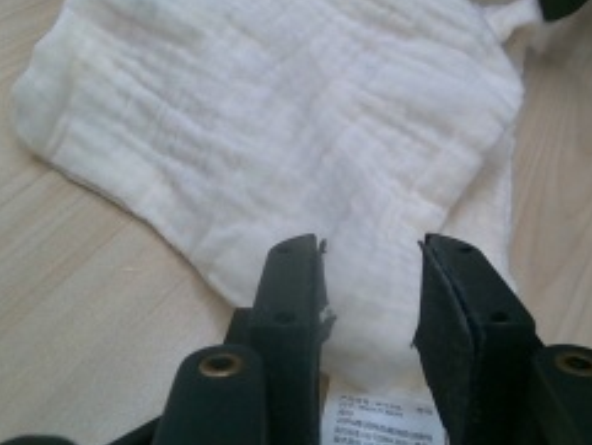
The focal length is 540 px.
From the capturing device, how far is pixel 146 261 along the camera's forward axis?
0.513ft

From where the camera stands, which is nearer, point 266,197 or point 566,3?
point 266,197

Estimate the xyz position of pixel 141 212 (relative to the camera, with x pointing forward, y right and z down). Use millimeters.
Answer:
(164, -47, -3)

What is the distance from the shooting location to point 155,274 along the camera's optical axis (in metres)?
0.15

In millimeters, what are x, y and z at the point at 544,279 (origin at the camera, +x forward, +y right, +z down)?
(179, 85, 19)

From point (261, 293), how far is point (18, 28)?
0.18 meters

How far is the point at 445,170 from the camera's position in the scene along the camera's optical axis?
178 mm

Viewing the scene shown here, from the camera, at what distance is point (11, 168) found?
16.9 cm

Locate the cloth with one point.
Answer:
(291,109)

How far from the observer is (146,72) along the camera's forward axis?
17.6cm

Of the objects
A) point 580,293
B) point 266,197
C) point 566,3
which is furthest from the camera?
point 566,3

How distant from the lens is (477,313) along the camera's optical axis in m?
0.08

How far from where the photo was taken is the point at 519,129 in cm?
22.7

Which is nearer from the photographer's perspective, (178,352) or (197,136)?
(178,352)

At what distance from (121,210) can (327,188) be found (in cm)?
6.4

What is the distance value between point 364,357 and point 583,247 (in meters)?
0.11

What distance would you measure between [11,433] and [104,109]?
9.8 centimetres

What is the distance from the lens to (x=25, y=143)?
0.569 feet
